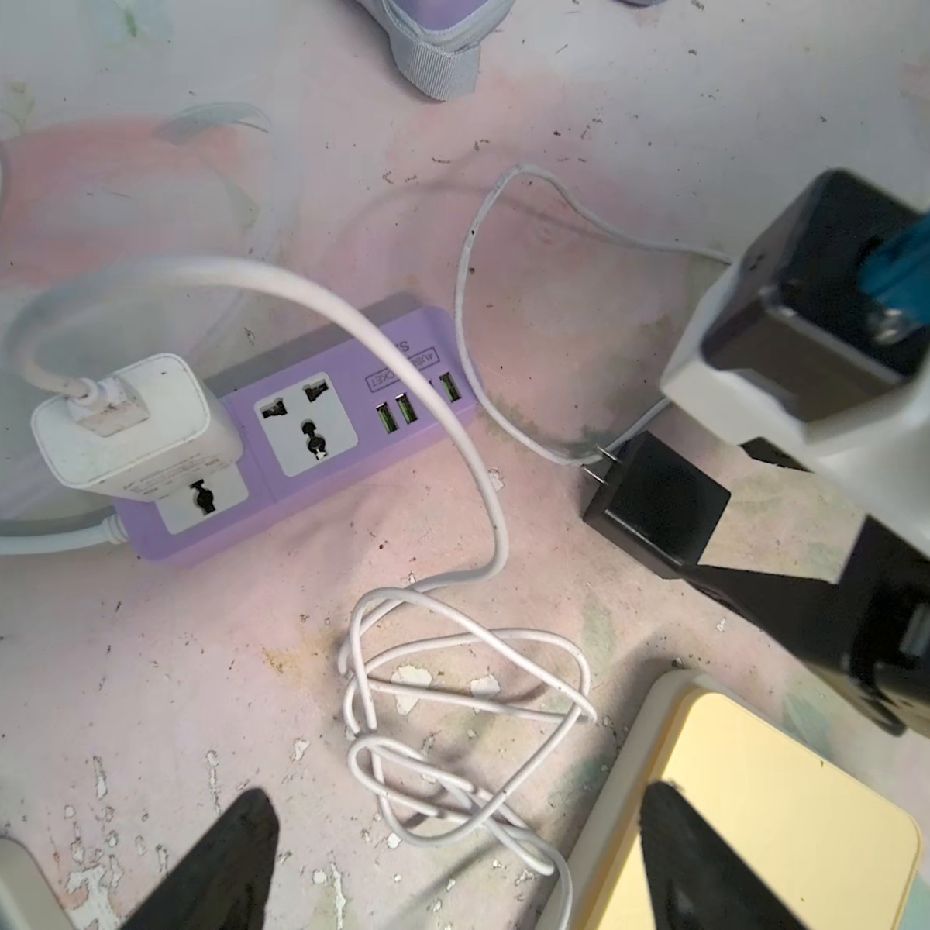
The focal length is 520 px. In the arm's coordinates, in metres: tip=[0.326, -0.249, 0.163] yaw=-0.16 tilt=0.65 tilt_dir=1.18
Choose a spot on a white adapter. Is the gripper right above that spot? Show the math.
White adapter: at (139, 463)
Spot straight below the gripper: (403, 670)
Offset right in the picture ~ -0.085 m
Offset up in the picture ~ 0.069 m
Picture right, in the arm's axes = (cos(yaw), sin(yaw)) = (cos(-0.16), sin(-0.16)) = (0.987, -0.159)
Picture up, in the arm's axes = (-sin(yaw), cos(yaw)) = (0.159, 0.987)
Move = offset right * picture right + offset up * picture up = -0.085 * (0.987, -0.159) + 0.069 * (0.159, 0.987) = (-0.073, 0.082) m
Goal = tip + move = (0.326, -0.249) + (-0.073, 0.082) = (0.253, -0.167) m
Distance to move = sqrt((-0.073)**2 + 0.082**2) = 0.110 m
Lined up (within 0.02 m)? 0.110 >= 0.02, so no
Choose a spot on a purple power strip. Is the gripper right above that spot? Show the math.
Purple power strip: at (366, 385)
Spot straight below the gripper: (403, 670)
Offset right in the picture ~ -0.019 m
Offset up in the picture ~ 0.114 m
Picture right, in the arm's axes = (cos(yaw), sin(yaw)) = (cos(-0.16), sin(-0.16)) = (0.987, -0.159)
Picture up, in the arm's axes = (-sin(yaw), cos(yaw)) = (0.159, 0.987)
Move = offset right * picture right + offset up * picture up = -0.019 * (0.987, -0.159) + 0.114 * (0.159, 0.987) = (-0.001, 0.116) m
Goal = tip + move = (0.326, -0.249) + (-0.001, 0.116) = (0.325, -0.133) m
Distance to move = sqrt((-0.001)**2 + 0.116**2) = 0.116 m
Lined up (within 0.02 m)? 0.116 >= 0.02, so no
